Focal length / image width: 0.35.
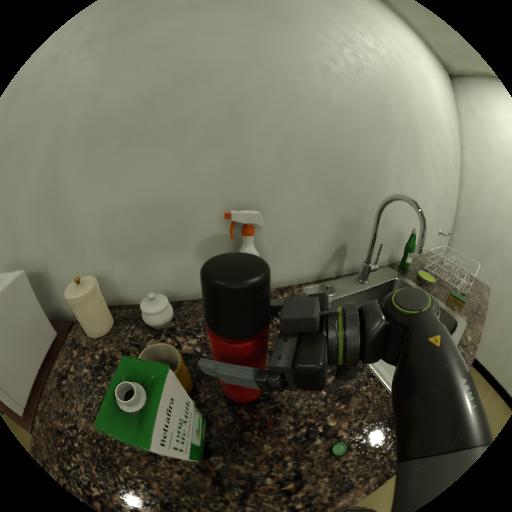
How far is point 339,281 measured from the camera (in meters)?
0.64

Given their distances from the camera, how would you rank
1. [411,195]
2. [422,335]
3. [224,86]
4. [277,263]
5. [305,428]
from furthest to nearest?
[411,195] > [277,263] > [224,86] > [305,428] > [422,335]

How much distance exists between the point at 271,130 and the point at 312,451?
0.69m

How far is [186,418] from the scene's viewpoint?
0.14 metres

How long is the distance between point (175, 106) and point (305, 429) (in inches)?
28.46

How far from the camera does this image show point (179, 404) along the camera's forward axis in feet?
0.44

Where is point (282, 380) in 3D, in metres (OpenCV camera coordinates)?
(0.023, 0.109, 0.132)

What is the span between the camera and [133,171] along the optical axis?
1.127ft

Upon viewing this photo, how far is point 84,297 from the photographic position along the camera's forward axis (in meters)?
0.29

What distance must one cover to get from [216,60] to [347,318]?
24.13 inches

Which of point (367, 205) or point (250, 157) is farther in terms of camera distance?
point (367, 205)

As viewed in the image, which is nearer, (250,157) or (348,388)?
(348,388)

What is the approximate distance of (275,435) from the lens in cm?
19.2

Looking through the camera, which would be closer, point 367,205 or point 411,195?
point 367,205

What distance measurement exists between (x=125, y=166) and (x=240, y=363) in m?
0.48

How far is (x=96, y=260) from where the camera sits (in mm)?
391

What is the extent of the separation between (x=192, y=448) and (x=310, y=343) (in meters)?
0.21

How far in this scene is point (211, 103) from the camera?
329 mm

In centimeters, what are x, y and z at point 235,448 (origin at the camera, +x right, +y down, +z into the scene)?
(-3.2, 30.3, 16.8)

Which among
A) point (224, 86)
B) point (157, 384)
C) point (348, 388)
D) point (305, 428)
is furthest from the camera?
point (224, 86)

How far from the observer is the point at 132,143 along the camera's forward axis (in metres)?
0.31

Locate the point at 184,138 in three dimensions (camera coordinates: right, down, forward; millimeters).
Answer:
(-173, -284, 351)

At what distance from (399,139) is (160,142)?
91.7 cm
